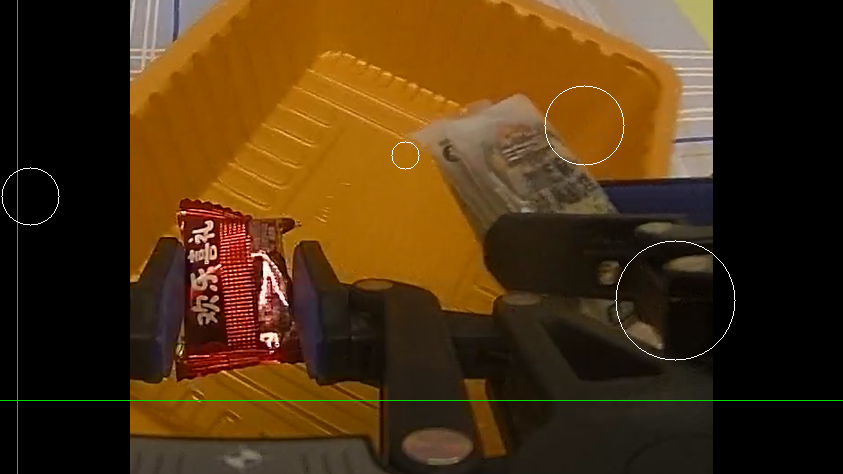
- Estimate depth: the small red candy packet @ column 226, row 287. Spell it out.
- fourteen centimetres
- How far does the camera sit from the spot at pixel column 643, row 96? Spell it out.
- thirty-two centimetres
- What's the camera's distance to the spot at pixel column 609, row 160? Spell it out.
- thirty-three centimetres
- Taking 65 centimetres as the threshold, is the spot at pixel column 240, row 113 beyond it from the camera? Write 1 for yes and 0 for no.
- 0
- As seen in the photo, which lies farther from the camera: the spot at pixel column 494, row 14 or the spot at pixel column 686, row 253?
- the spot at pixel column 494, row 14
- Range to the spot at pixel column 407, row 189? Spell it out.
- thirty-three centimetres
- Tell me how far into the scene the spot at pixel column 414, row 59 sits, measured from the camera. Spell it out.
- thirty-six centimetres
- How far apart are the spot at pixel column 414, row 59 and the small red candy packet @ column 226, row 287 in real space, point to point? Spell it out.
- twenty-four centimetres
